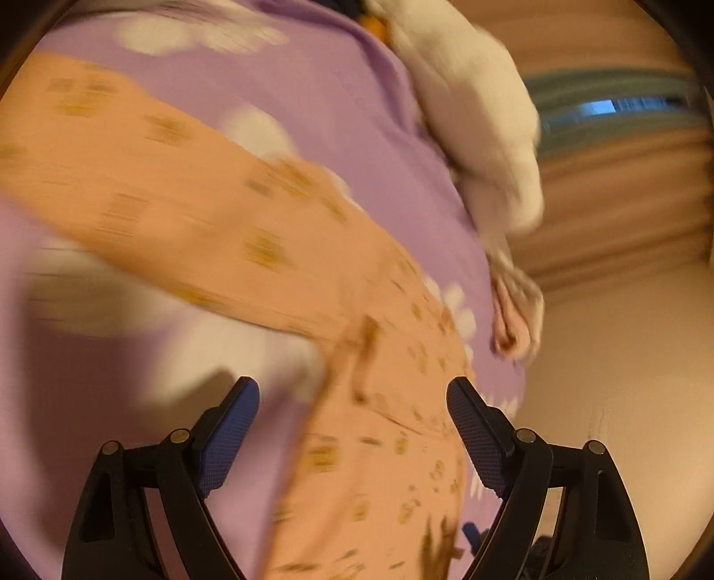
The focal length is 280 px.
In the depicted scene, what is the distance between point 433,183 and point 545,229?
117.2cm

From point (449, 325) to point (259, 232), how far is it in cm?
35.0

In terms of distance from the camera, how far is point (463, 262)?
0.495 meters

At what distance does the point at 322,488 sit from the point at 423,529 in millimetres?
205

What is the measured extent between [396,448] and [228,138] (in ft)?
0.966

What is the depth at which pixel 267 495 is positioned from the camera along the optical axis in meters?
0.121

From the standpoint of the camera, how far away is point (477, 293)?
54.4 cm

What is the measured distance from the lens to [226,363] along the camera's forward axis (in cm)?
12.8

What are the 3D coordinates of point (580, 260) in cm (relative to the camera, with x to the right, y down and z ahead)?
(131.7, -27.2, 119.9)

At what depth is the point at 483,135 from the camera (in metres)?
0.326

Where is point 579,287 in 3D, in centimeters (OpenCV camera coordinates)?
(139.7, -12.3, 130.6)

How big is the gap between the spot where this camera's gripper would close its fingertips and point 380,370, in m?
0.095

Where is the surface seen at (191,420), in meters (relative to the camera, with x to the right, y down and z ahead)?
(-0.076, 0.053, 0.104)

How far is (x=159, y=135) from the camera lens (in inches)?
4.11

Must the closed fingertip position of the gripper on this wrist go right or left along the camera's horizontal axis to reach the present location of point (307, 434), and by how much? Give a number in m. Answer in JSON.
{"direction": "left", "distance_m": 0.028}

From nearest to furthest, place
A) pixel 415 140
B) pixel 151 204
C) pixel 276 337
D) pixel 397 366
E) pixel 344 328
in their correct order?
pixel 151 204 → pixel 276 337 → pixel 344 328 → pixel 397 366 → pixel 415 140

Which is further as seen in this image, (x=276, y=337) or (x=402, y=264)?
(x=402, y=264)

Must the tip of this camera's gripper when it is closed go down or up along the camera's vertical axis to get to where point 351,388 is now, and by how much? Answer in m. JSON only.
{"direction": "down", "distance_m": 0.025}

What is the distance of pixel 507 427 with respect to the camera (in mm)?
72

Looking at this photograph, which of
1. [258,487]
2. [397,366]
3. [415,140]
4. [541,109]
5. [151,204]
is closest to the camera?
[151,204]

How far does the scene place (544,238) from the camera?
1.196 m

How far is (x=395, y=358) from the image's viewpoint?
0.248 m

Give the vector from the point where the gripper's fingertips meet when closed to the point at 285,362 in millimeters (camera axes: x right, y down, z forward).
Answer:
(-42, -1, 31)

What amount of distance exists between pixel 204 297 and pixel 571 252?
1.716 meters

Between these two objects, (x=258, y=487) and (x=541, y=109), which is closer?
(x=258, y=487)

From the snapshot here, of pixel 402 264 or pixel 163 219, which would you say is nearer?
pixel 163 219

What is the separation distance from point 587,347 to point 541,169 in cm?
98.1
